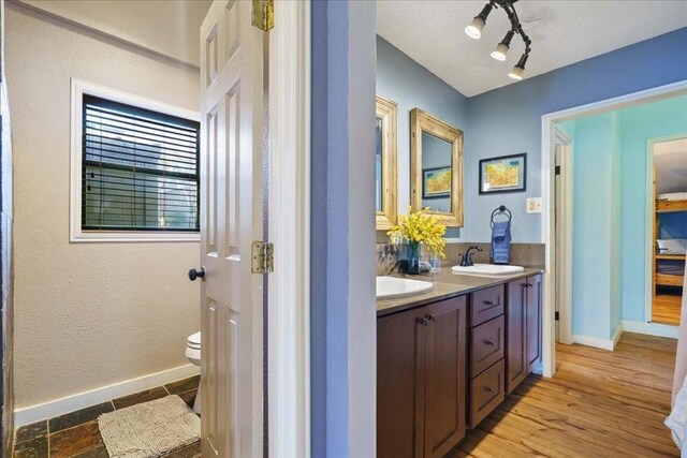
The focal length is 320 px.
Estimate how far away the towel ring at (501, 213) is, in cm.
262.1
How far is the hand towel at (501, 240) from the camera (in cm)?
253.5
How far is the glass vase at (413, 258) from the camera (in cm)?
199.3
